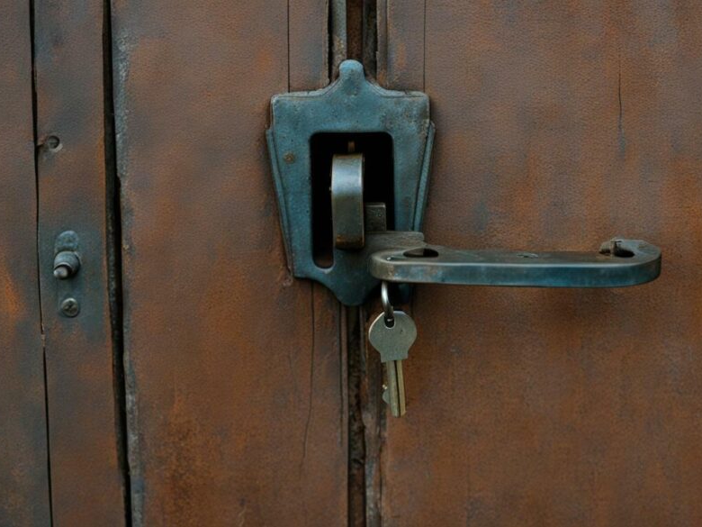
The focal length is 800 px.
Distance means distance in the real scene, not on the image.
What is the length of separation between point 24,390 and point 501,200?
0.41m

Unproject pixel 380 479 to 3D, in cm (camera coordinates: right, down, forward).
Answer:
(2, 17, 64)

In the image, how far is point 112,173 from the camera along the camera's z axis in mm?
628

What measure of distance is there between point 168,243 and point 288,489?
0.72ft

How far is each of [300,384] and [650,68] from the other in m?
0.36

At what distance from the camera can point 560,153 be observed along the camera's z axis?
1.98 ft

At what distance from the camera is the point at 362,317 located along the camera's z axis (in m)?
0.62

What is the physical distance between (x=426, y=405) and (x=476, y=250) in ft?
0.45

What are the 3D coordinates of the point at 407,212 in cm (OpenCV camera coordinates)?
(4, -4, 60)

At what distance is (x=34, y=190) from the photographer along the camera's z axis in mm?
628

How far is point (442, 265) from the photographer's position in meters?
0.53

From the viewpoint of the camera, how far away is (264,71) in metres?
0.61

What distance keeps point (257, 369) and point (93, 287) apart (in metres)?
0.14

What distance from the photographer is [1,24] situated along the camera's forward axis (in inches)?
24.3

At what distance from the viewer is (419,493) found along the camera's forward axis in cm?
64

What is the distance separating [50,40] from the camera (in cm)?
62

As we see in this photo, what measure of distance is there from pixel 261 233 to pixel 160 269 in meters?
0.08

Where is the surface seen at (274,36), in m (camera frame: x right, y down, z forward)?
(-0.06, -0.17, 0.61)
